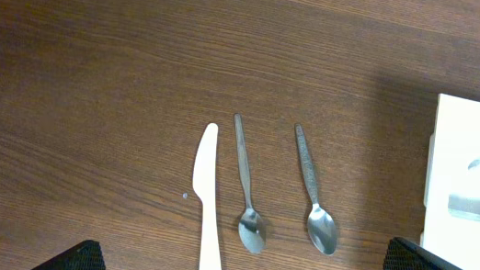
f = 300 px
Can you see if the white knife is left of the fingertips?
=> yes
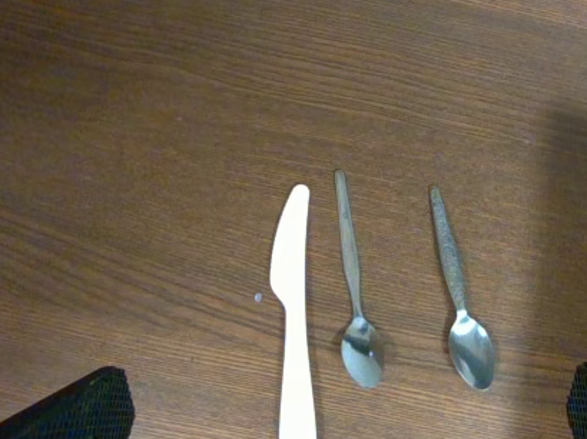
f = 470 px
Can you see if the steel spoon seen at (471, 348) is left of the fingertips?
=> no
